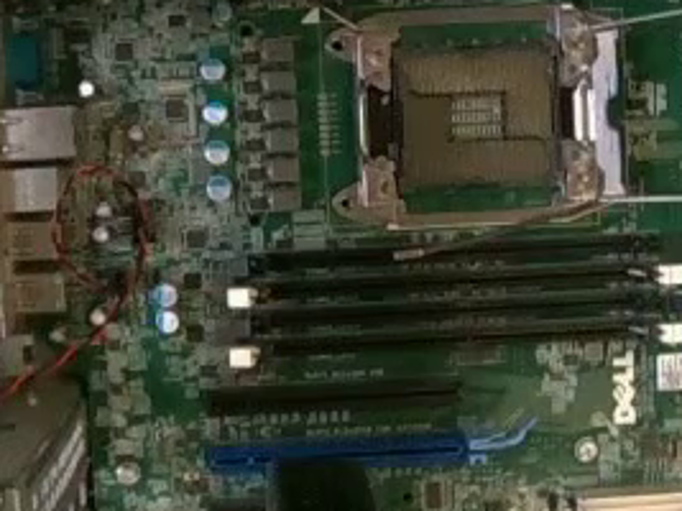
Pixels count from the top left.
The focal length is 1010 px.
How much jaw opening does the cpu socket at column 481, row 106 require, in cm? 8.8 centimetres.
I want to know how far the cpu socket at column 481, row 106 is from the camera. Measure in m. 0.355 metres.
